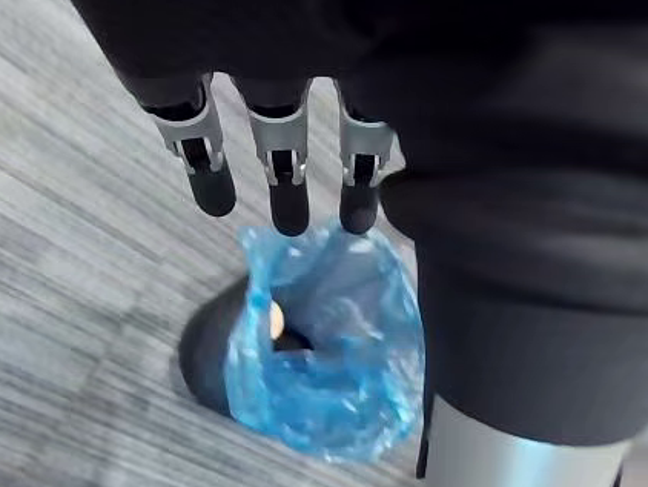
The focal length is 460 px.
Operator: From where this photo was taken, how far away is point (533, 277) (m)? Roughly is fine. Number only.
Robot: 0.05
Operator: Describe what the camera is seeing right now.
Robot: A black and grey robot hand hangs over a dark bin lined with a translucent blue plastic bag, standing on a grey wood-look floor.
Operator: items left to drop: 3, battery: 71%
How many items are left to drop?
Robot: There are 3 items left to drop.
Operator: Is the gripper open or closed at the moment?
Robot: It looks open, with the visible fingers extended and not closed around anything.
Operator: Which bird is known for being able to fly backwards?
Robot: The hummingbird
